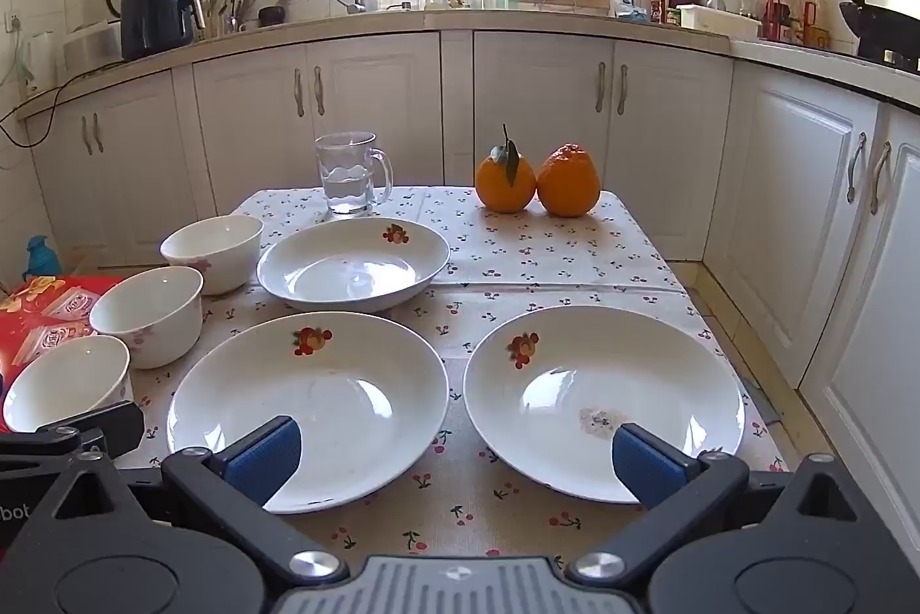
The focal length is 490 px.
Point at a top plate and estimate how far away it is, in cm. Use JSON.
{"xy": [357, 263], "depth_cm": 49.0}
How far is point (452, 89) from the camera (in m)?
1.20
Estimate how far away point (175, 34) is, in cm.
113.8
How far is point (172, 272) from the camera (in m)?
0.38
